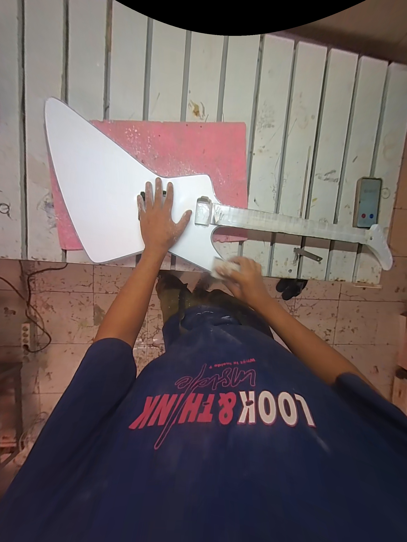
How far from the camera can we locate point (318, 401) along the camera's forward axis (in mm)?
230

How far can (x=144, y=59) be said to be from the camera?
1.527ft

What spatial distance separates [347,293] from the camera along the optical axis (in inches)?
56.71

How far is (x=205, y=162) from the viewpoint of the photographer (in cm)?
49.8

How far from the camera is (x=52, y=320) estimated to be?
4.103ft

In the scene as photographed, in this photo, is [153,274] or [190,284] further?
[190,284]

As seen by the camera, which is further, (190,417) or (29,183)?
(29,183)

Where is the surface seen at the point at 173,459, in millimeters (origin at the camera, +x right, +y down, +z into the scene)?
(-31, 190, 174)

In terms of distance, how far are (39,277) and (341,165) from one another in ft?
5.813

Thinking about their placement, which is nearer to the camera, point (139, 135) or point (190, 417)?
point (190, 417)

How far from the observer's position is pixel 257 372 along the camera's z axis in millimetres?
268

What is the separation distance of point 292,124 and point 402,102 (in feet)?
1.181

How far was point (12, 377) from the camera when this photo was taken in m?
1.188

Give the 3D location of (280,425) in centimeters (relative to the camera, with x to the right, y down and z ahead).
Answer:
(8.8, 17.7, 19.8)

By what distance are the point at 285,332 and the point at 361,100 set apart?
747 millimetres

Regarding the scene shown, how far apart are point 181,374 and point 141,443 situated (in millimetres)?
103

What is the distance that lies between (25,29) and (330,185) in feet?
3.026

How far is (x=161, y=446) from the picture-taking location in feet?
0.614

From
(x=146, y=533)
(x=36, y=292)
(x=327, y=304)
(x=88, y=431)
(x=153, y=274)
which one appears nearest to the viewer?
(x=146, y=533)

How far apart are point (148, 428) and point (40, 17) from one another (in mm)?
921

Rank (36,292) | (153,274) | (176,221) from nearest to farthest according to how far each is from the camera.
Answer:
1. (153,274)
2. (176,221)
3. (36,292)

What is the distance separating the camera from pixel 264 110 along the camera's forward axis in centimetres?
51.3

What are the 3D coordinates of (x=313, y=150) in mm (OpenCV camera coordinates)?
(341, -373, 537)
